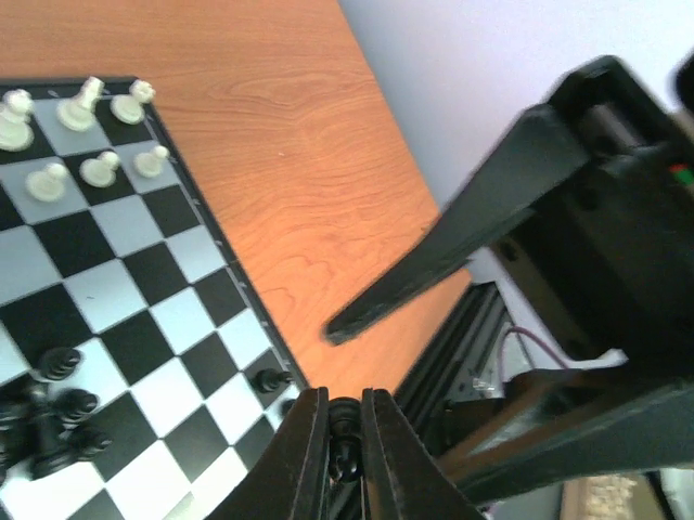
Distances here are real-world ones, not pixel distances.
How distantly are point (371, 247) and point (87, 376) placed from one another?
0.31m

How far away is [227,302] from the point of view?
281 mm

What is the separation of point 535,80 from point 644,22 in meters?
0.13

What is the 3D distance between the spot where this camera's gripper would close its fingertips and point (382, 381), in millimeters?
319

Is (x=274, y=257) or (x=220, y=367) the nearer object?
(x=220, y=367)

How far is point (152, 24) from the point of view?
327mm

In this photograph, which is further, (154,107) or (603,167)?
(154,107)

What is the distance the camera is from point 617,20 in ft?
1.67

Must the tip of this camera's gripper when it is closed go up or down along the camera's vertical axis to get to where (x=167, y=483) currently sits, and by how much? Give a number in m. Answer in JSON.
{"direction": "down", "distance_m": 0.081}

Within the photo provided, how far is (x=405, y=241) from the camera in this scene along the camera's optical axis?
0.52 metres

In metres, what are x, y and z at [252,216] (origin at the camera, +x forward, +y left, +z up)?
(0.344, 0.074, 0.037)

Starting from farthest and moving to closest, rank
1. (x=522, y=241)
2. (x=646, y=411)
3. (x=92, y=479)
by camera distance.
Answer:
(x=92, y=479) > (x=522, y=241) > (x=646, y=411)

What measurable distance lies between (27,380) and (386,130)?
0.50 m

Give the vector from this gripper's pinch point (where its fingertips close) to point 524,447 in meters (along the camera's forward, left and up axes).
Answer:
(0.000, -0.040, -0.008)

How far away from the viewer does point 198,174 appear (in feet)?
1.03

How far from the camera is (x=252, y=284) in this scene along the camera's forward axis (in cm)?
30.3

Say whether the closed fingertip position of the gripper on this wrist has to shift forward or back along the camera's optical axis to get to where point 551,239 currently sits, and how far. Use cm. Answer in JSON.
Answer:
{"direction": "forward", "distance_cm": 3.8}

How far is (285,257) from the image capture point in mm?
357

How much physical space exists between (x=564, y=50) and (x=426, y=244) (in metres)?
0.58

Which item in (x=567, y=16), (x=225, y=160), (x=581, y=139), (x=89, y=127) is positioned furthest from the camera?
(x=567, y=16)

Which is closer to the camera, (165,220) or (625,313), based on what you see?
(625,313)

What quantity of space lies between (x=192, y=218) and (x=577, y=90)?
23.4 cm

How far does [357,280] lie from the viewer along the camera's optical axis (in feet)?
1.39

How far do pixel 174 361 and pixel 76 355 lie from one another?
0.05m

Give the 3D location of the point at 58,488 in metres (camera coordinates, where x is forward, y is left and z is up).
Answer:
(0.184, 0.125, -0.099)

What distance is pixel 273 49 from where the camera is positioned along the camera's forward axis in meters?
0.44

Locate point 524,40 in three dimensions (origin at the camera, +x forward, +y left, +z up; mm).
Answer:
(564, -244, 298)
